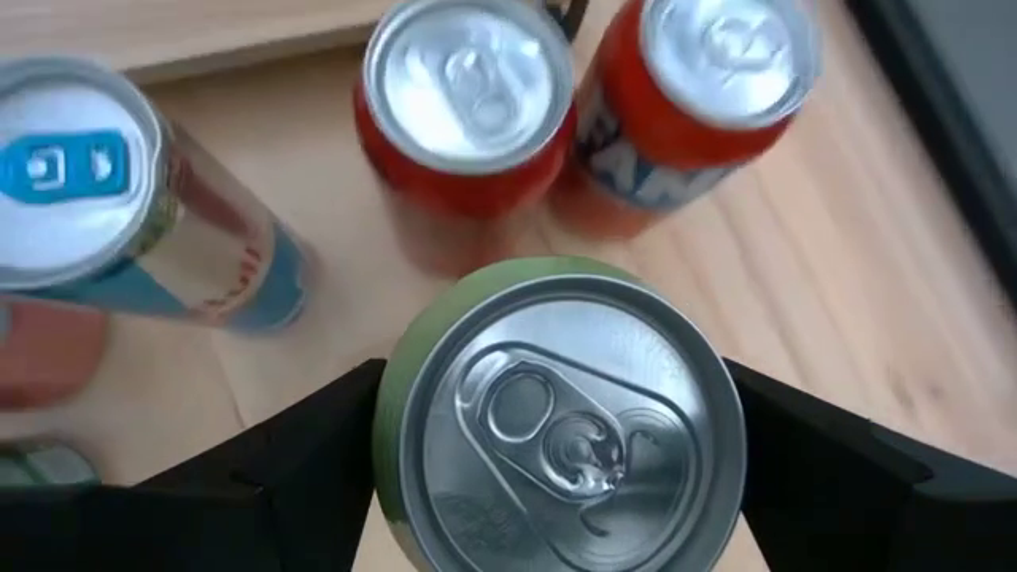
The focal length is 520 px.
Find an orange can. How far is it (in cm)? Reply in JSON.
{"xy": [704, 69], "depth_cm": 13.9}
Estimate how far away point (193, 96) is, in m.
0.24
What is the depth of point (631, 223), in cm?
21.6
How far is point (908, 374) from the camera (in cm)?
26.5
